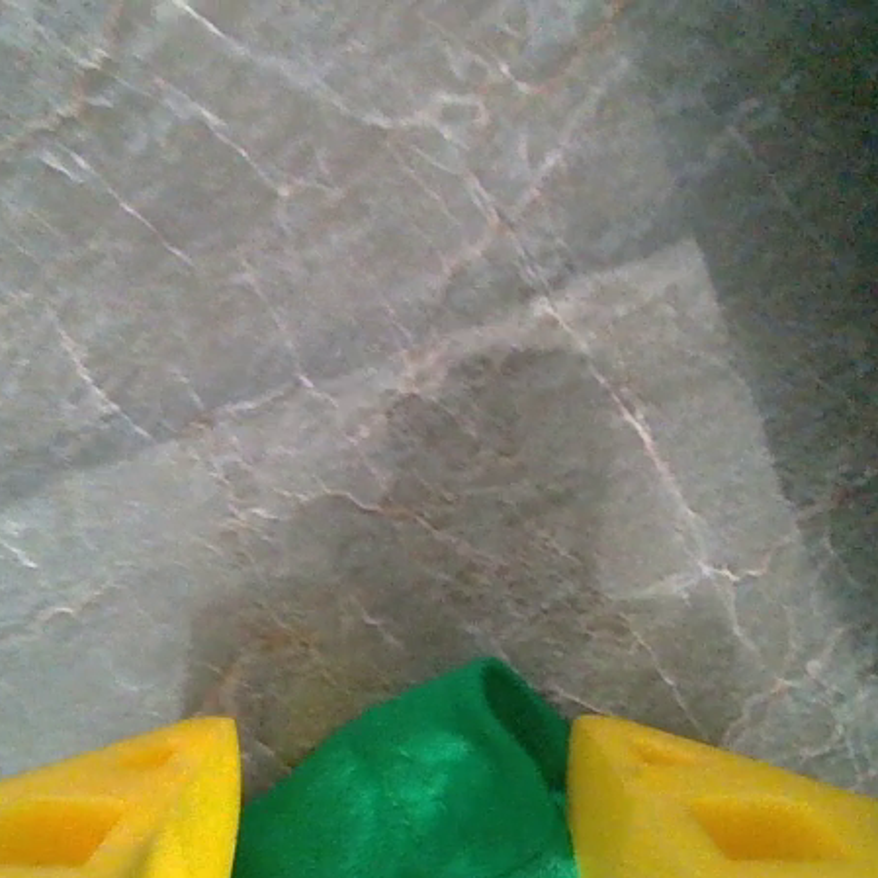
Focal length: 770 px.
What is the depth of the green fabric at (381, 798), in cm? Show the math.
True size ≈ 3.8 cm
Endpoints: (259, 798), (564, 798)
Size in the image = 564 - 259 = 305 px
Depth = focal length * true size / size in the image = 770 * 3.8 / 305 = 9.6 cm
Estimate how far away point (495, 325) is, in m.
0.093
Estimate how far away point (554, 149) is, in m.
0.091
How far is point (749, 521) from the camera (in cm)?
9.0
